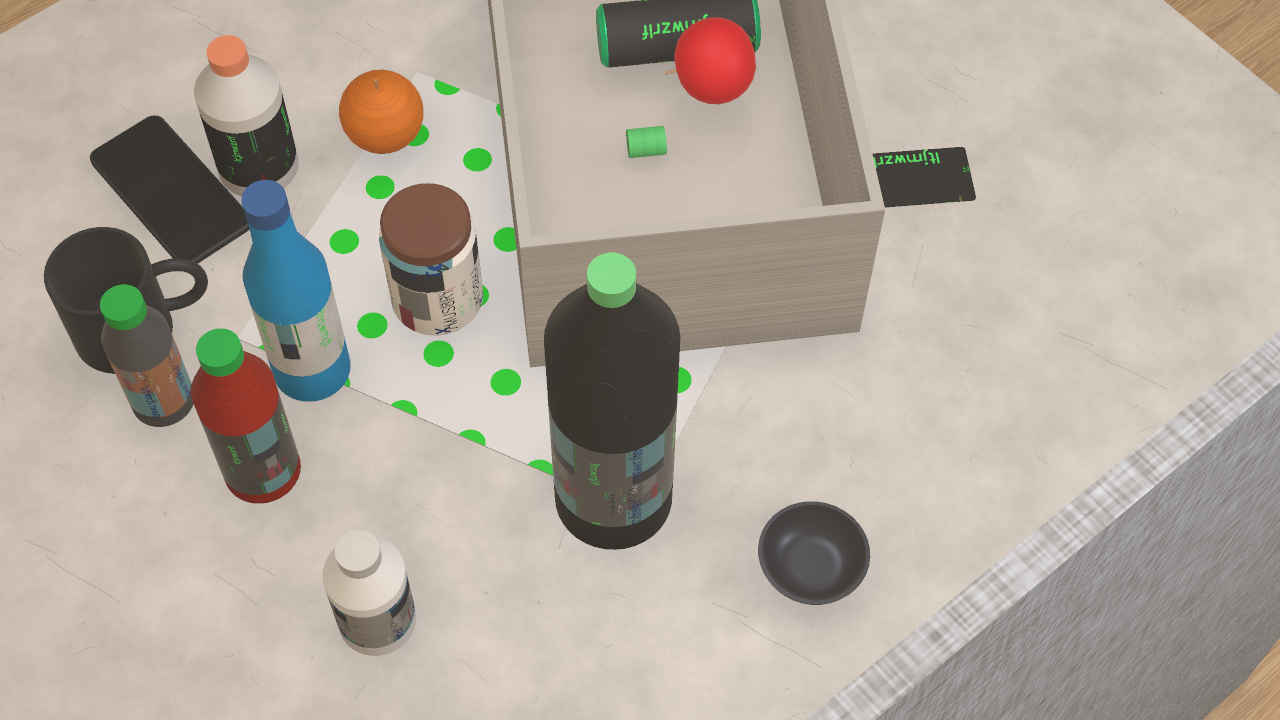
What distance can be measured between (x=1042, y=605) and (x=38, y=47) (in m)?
1.07

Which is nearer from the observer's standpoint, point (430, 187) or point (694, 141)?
point (430, 187)

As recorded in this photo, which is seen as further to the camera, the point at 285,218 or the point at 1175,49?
the point at 1175,49

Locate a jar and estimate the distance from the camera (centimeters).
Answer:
(431,259), 141.6 centimeters

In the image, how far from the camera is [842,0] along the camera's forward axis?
1.68 meters

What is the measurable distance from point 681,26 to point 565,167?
0.501ft

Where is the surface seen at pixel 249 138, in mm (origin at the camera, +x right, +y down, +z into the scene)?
(-305, -173, 1507)

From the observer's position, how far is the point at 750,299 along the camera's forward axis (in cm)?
145.1

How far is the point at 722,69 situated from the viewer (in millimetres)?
1547

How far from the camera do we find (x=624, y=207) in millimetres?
1569

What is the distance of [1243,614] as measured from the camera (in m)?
1.69

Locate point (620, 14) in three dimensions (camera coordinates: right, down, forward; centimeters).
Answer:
(-1.6, -28.7, 160.1)

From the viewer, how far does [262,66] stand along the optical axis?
149.6cm

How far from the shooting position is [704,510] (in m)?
1.44

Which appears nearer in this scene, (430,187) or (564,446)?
(564,446)

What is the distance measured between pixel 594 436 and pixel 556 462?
92 mm

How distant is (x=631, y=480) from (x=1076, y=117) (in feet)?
1.83

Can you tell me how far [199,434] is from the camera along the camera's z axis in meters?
1.47
